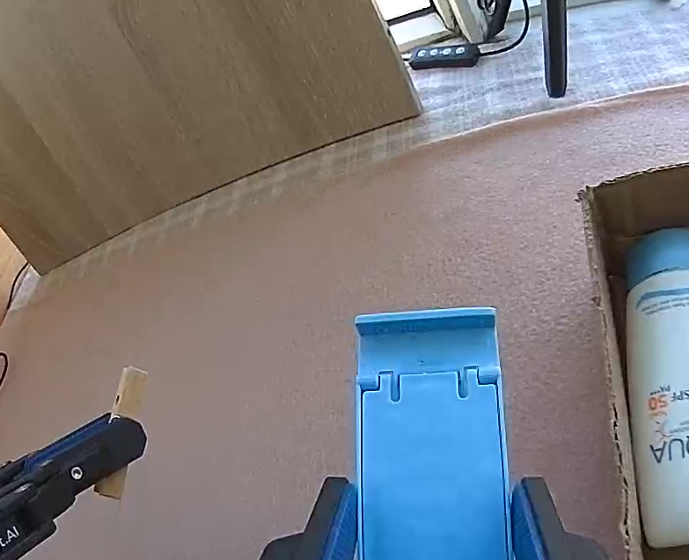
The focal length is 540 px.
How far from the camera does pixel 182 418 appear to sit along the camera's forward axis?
1.175 ft

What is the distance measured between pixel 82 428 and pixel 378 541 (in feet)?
0.564

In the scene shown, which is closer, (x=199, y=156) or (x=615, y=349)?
(x=615, y=349)

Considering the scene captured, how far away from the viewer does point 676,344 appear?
0.182 meters

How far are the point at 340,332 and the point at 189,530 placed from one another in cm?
15.5

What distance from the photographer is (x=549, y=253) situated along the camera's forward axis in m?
0.291

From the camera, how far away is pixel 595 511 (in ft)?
0.645

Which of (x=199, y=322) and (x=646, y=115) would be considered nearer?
(x=646, y=115)

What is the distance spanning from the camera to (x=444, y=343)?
13.0cm

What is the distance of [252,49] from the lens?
43.1 cm

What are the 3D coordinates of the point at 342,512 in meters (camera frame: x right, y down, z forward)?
(-0.001, 0.045, 0.099)

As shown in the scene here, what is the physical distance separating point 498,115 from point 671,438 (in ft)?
0.974

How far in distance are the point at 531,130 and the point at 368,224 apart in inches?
5.29

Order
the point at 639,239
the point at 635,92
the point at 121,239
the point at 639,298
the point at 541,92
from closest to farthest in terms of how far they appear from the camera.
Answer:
1. the point at 639,298
2. the point at 639,239
3. the point at 635,92
4. the point at 541,92
5. the point at 121,239

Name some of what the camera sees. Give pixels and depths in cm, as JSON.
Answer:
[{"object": "blue phone stand", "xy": [431, 475], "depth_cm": 11.4}, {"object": "white bottle", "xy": [686, 413], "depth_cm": 16.3}]

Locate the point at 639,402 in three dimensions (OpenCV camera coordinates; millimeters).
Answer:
(112, 45, 183)

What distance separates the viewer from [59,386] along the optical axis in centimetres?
48.0

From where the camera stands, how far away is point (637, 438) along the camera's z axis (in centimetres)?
17.5
